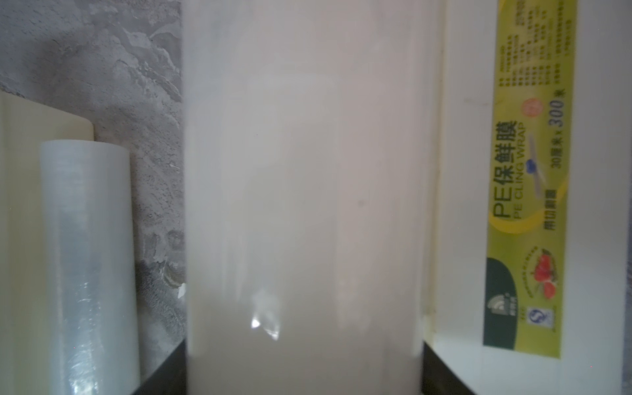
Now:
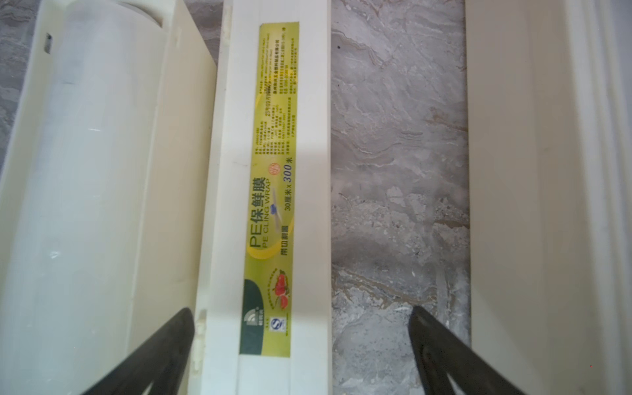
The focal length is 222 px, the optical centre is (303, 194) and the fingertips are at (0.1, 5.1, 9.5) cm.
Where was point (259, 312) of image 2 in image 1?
[510, 300]
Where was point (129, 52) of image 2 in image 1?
out of view
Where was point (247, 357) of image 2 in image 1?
[493, 350]
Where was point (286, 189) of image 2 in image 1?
[554, 137]
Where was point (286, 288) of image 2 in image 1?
[552, 273]
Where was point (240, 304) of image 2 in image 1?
[482, 286]
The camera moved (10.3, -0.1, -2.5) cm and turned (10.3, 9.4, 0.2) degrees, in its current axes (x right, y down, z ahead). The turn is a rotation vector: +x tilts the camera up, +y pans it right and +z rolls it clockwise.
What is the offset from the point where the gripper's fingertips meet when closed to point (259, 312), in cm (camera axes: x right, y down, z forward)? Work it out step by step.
Match in image 1: (510, 300)
Lens distortion: small
Without the rotation = (510, 300) rotated by (-10.3, -9.4, -0.2) degrees = (467, 335)
Parallax in x = 467 - 259 = 208 px
Pixels from centre = 467 - 303 = 164 px
Depth = (focal length * move right - pixels from centre * move ahead) / parallax = (222 * 10.3 - 164 * (-2.5)) / 208 = (2286.6 - (-410)) / 208 = 2696.6 / 208 = 13.0 cm
Right of the camera ~ -2.6 cm
Down from the camera ~ 6.5 cm
From the fingertips = (right, down, depth) - fingertips = (-2.6, 6.5, 13.0) - (0.1, 5.1, 9.5) = (-2.7, 1.4, 3.5) cm
Would closing now pinch that exact spot? no
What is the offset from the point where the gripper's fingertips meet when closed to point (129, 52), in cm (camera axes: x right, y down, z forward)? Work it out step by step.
Match in image 1: out of view, so can't triangulate
Estimated depth ~ 12.3 cm
Right of the camera ~ -9.7 cm
Down from the camera ~ -7.4 cm
From the fingertips = (right, down, depth) - fingertips = (-9.7, -7.4, 12.3) - (0.1, 5.1, 9.5) = (-9.8, -12.5, 2.8) cm
Would closing now pinch that exact spot? no
